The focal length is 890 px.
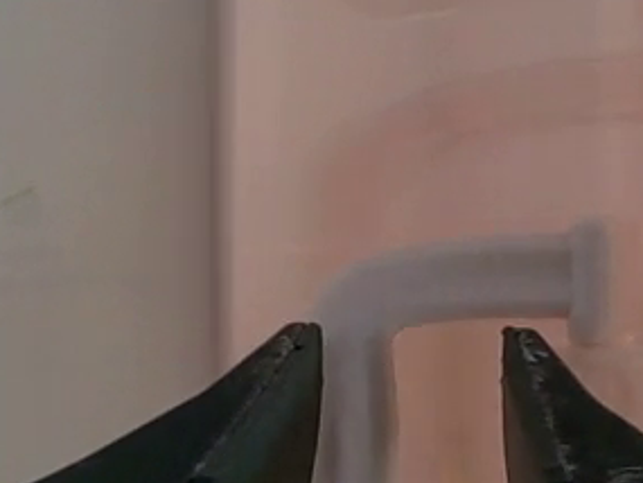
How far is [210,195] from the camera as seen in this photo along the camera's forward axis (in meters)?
0.36

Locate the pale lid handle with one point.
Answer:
[463,285]

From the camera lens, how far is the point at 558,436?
0.09 m

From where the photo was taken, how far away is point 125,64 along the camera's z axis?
328 millimetres

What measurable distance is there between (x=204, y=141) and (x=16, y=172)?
8.7 centimetres

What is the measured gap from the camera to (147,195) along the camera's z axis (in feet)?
1.10

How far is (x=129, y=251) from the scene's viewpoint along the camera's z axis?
33.1 cm

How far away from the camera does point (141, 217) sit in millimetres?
335

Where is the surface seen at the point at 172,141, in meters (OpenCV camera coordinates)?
(-0.055, -0.038, 0.347)

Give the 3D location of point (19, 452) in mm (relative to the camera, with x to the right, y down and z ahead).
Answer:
(-94, 66, 292)

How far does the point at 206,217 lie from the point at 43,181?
78 mm

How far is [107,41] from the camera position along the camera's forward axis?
32.1 centimetres

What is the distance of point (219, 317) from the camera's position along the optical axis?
366mm
